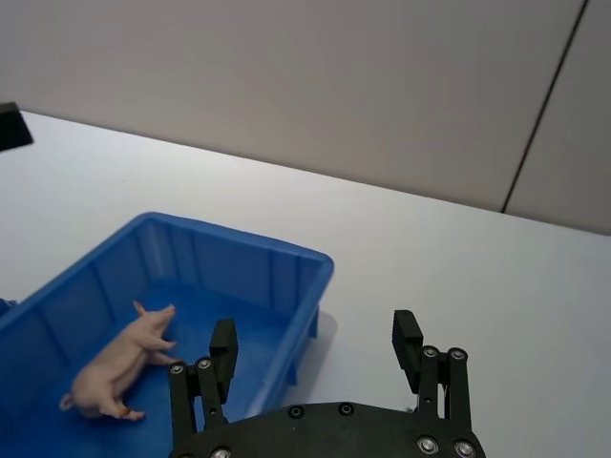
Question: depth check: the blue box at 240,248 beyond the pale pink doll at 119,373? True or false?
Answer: true

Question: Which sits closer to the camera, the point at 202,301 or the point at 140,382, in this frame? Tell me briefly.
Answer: the point at 140,382

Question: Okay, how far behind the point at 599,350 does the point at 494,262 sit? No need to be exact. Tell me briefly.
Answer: 9 centimeters.

